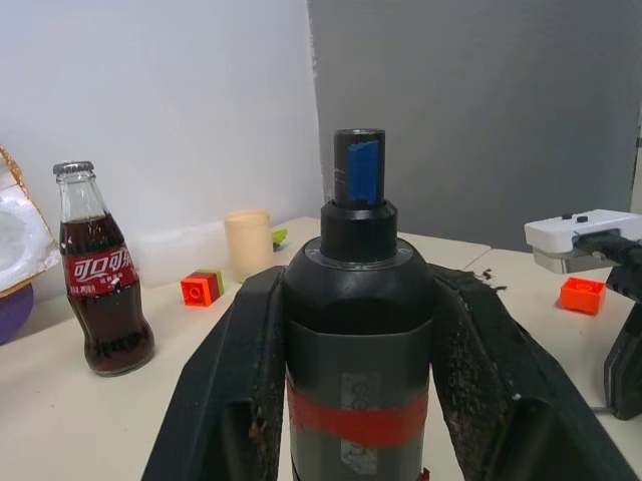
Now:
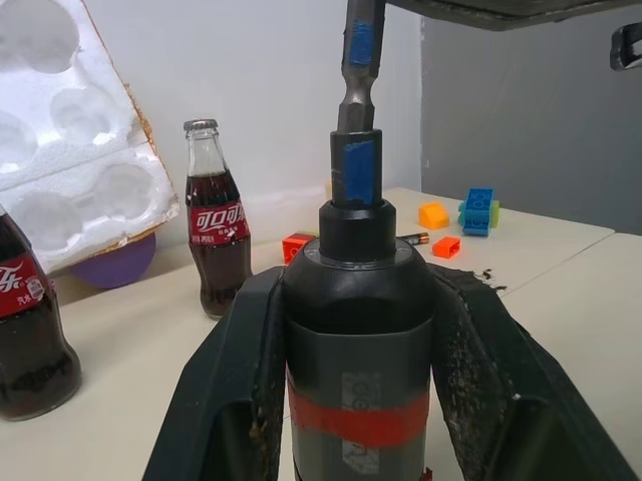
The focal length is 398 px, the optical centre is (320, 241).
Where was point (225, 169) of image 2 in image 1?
[105, 213]
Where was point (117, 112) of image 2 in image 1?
out of view
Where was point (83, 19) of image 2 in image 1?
out of view
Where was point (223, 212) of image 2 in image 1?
[104, 259]
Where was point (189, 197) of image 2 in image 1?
[63, 246]
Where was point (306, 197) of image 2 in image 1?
[207, 233]
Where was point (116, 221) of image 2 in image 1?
out of view
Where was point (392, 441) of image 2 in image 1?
on the gripper
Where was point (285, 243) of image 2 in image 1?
[183, 283]
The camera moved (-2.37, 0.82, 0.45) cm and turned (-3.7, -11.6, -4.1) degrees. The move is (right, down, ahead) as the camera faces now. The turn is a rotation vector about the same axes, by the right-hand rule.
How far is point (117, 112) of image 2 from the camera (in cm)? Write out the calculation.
In image 1: out of view, so can't triangulate
Depth by eye ≈ 41.2 cm
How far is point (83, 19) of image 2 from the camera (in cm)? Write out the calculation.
In image 1: out of view, so can't triangulate
Depth by eye ≈ 38.8 cm
